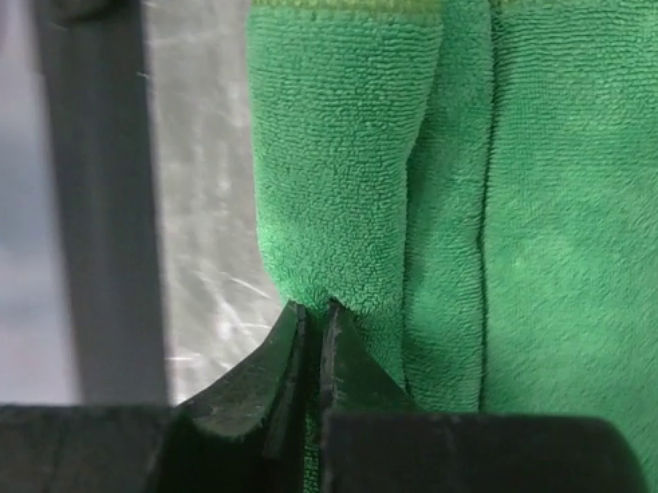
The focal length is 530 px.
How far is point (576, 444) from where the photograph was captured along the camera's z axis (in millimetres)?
32

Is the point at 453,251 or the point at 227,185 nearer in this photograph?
the point at 453,251

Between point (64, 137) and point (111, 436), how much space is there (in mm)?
307

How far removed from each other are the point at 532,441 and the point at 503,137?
10.6cm

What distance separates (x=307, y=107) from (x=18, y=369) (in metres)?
0.40

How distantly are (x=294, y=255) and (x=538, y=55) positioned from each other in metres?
0.07

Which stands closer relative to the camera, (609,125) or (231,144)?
(609,125)

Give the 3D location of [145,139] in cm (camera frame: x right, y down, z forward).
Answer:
(-8.7, -5.0, 25.0)

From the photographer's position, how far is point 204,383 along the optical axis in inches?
9.69

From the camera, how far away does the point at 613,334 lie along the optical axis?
0.391 feet

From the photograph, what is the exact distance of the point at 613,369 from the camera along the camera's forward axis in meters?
0.12

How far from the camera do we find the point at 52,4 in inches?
11.11

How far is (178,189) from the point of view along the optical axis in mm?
239

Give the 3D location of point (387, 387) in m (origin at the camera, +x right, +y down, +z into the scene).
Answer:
(0.010, 0.023, 0.086)

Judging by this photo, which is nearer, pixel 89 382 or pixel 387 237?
pixel 387 237

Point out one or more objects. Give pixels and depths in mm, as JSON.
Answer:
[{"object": "green towel", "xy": [597, 197], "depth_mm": 117}]

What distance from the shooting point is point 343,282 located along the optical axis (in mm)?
130

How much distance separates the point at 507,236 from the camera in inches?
5.07
